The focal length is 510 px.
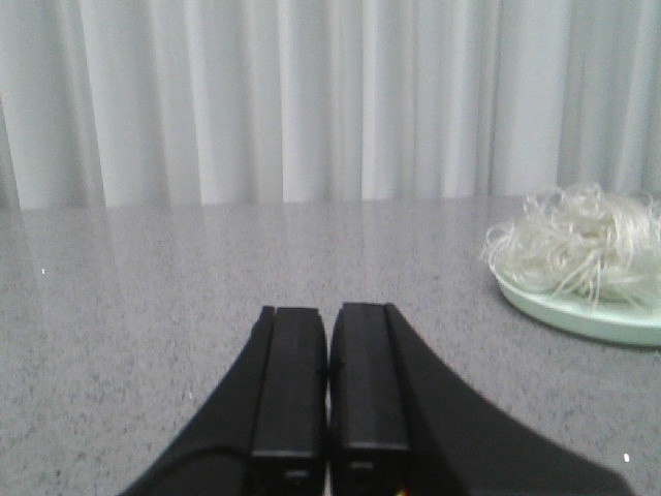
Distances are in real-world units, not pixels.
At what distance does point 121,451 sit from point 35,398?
0.087 meters

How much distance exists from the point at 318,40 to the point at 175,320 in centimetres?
50.9

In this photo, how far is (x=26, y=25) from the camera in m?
0.746

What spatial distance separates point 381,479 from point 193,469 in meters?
0.029

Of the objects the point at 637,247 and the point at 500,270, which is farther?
the point at 500,270

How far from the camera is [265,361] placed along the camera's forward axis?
3.64 inches

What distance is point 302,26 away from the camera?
29.25 inches

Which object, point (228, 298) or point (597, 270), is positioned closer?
point (597, 270)

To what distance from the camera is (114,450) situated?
0.859 feet

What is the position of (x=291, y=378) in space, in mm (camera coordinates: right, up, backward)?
(-7, -26, -88)

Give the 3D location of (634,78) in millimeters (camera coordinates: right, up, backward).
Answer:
(445, 216, -749)

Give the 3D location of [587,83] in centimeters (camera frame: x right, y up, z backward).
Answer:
(38.7, 21.4, -77.2)

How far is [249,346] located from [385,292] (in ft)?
1.173

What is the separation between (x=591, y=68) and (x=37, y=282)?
2.571 feet

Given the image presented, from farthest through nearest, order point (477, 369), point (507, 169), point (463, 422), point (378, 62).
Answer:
point (507, 169) > point (378, 62) > point (477, 369) > point (463, 422)

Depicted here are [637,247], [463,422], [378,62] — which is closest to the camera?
[463,422]

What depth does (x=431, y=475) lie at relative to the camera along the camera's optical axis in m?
0.068

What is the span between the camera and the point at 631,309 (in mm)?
344

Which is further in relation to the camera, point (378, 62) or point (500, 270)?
point (378, 62)

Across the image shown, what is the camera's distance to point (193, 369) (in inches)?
13.17

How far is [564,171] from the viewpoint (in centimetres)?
80.8

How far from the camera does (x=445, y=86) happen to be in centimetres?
76.4

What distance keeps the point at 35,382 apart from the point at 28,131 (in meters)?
0.586
